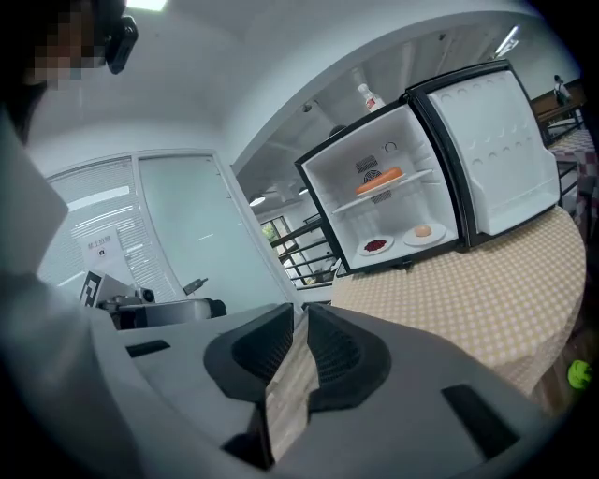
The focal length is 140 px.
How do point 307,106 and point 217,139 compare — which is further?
point 307,106

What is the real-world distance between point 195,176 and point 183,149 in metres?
0.364

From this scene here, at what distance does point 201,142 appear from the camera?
1.371 meters

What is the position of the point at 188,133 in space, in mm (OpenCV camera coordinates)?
(-1391, -1281, 1240)

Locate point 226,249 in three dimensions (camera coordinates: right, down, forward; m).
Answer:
(-0.769, 0.131, 1.370)

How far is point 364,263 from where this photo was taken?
1.606 ft

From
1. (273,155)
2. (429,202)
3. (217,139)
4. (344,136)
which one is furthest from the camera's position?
(273,155)

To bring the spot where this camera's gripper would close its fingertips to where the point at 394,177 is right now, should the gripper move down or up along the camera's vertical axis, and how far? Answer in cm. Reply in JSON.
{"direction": "up", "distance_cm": 24.0}

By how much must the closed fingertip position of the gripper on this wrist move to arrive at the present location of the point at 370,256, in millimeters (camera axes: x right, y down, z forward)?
(265, 22, 391)

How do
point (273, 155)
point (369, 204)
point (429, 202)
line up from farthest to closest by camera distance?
point (273, 155) → point (369, 204) → point (429, 202)

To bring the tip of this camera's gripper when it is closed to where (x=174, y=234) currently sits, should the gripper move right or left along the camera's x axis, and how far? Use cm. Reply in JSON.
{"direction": "left", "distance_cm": 109.5}

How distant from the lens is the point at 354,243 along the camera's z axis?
23.45 inches

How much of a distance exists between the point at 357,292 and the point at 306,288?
1640 millimetres

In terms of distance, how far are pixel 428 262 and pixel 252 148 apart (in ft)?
6.416

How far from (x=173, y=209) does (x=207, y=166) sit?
2.340 feet

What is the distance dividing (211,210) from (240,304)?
1017 mm

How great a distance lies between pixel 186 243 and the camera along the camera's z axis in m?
1.063

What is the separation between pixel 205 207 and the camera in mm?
1302

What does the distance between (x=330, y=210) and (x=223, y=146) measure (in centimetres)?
200.0

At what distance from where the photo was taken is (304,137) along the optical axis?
3151 mm

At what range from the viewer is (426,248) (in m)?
0.363

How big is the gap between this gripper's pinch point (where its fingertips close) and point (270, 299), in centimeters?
165.6

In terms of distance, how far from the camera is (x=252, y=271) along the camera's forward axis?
1.514 m

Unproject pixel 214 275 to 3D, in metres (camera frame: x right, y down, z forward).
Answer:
(-0.808, 0.364, 1.185)

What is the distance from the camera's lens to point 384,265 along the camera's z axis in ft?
1.467

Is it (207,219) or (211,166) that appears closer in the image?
(207,219)

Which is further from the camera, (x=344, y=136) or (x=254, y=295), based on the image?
(x=254, y=295)
